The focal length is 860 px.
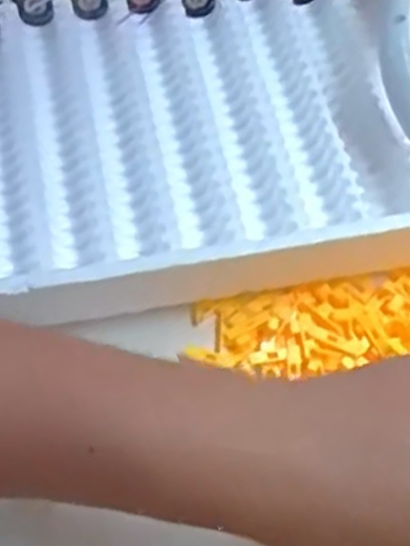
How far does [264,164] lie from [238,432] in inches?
8.20

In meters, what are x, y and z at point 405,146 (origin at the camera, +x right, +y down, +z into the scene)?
(0.105, -0.066, 0.461)

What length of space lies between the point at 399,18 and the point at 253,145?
9.9 centimetres

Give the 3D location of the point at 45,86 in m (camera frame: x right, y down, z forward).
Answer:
(-0.093, -0.107, 0.511)

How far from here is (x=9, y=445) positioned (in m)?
0.30

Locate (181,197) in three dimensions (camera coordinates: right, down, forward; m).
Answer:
(-0.013, -0.040, 0.477)

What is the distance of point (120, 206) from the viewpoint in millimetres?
458

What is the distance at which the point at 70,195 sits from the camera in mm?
466

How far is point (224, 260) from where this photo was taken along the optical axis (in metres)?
0.42

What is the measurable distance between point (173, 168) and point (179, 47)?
81 mm

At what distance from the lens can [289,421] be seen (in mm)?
300

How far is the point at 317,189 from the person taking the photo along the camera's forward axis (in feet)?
1.56

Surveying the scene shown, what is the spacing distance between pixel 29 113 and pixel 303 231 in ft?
0.59

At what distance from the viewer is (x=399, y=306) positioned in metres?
0.44

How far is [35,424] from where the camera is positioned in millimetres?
290

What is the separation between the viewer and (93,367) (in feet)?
0.97
